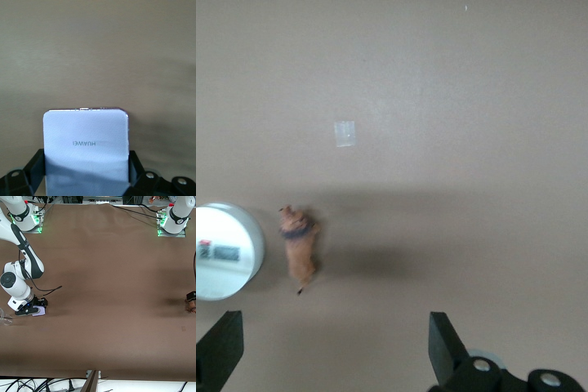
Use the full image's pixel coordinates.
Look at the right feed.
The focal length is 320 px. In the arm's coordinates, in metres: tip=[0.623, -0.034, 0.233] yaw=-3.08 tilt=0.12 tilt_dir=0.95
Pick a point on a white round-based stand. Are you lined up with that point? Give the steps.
White round-based stand: pixel (214, 250)
Spot straight below the gripper: (363, 214)
Error right in the picture ≈ -0.185 m
Error up in the picture ≈ -0.041 m
Picture right, in the arm's axes = (cos(yaw), sin(yaw)) = (cos(-3.08), sin(-3.08)) = (-0.998, -0.062)
Picture up, in the arm's axes = (-sin(yaw), cos(yaw)) = (0.062, -0.998)
Move = error right × picture right + error up × picture up = -0.185 × (-0.998, -0.062) + (-0.041) × (0.062, -0.998) = (0.182, 0.052) m
New position = tip + move = (0.623, -0.034) + (0.182, 0.052) = (0.805, 0.018) m
Distance to move = √(0.182² + 0.052²) = 0.189 m
Lined up (within 0.02 m)? 0.189 ≥ 0.02, so no
